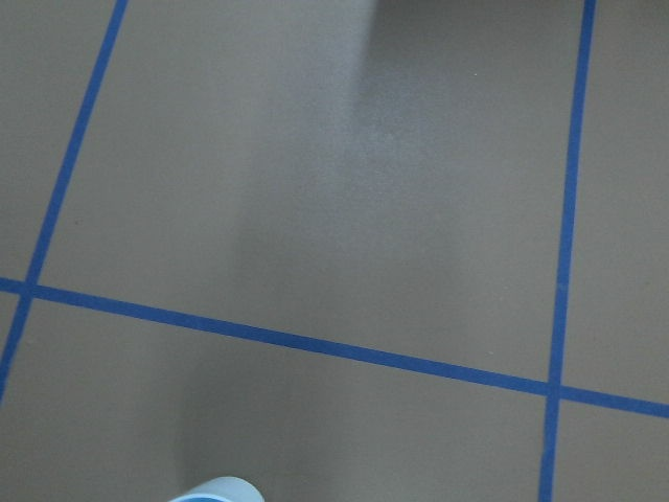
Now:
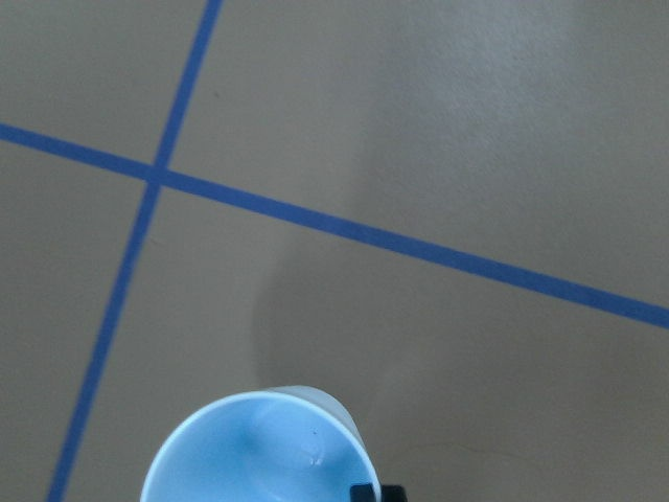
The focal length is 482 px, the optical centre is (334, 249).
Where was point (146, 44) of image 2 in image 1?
[17, 184]
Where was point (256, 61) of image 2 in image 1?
[108, 196]
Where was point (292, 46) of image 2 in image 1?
[136, 184]
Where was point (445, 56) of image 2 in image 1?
[252, 190]
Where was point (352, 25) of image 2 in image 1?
[183, 167]
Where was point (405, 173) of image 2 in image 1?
[225, 277]
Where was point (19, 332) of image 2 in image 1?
out of view
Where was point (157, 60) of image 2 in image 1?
[26, 196]
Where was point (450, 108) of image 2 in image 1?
[256, 227]
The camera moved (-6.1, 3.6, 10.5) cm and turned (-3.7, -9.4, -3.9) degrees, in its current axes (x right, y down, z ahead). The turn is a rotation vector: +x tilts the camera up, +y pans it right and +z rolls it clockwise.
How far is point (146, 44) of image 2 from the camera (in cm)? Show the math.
Same point in image 1: (17, 184)
Lens distortion: small
With the camera's turn undone = (17, 184) rotated by (3.7, 9.4, 3.9) degrees = (123, 142)
Parallax in y = 142 - 44 = 98 px
Pixels from centre = 142 - 249 = -107 px
Depth = (focal length * move down - pixels from centre * move ahead) / parallax = (482 * 3.6 - (-107) * 10.5) / 98 = (1735.2 - (-1123.5)) / 98 = 2858.7 / 98 = 29.2 cm
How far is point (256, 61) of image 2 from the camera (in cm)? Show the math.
Same point in image 1: (108, 196)
Lens distortion: small
With the camera's turn undone = (108, 196) rotated by (3.7, 9.4, 3.9) degrees = (201, 156)
Parallax in y = 156 - 61 = 95 px
Pixels from centre = 156 - 249 = -93 px
Depth = (focal length * move down - pixels from centre * move ahead) / parallax = (482 * 3.6 - (-93) * 10.5) / 95 = (1735.2 - (-976.5)) / 95 = 2711.7 / 95 = 28.5 cm
